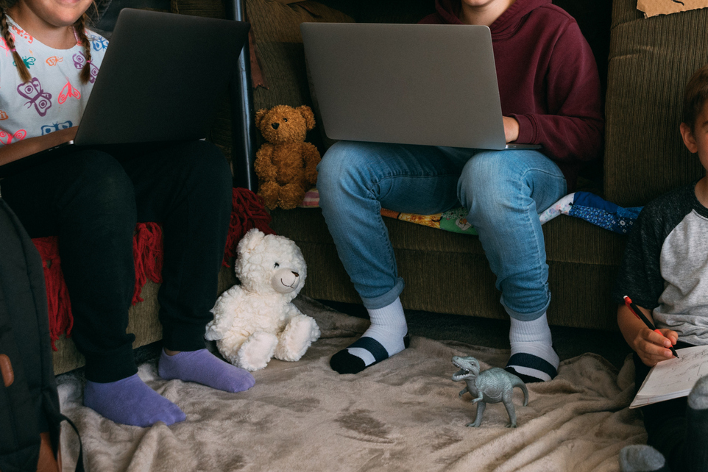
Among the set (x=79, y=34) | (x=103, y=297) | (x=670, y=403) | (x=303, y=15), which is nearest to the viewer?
(x=670, y=403)

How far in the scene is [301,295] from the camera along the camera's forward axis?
1701mm

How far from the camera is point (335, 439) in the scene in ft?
3.84

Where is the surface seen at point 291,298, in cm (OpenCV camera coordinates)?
(-11, 11, 152)

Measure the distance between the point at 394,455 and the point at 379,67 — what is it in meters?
0.59

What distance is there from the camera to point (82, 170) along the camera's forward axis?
1.24 m

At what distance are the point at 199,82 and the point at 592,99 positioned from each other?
2.19 ft

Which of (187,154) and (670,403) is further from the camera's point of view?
(187,154)

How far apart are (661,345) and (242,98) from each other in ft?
3.10

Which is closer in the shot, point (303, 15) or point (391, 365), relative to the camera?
point (391, 365)

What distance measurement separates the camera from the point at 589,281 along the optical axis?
4.58ft

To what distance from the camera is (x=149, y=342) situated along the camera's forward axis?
1.41 meters

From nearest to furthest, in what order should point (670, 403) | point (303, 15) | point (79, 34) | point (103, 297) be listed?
point (670, 403), point (103, 297), point (79, 34), point (303, 15)

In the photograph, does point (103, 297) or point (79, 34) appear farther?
point (79, 34)

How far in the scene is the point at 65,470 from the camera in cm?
112

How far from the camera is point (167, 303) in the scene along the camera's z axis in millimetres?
1390

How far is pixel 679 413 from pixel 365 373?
55cm

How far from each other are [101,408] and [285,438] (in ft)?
0.94

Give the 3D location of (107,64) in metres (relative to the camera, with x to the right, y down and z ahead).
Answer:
(-0.35, -0.24, 1.20)

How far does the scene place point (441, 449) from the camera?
3.69ft

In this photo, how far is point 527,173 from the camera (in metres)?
1.34

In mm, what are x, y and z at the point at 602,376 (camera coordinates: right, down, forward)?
(384, 213, 1319)

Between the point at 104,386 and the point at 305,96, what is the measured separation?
0.75 metres
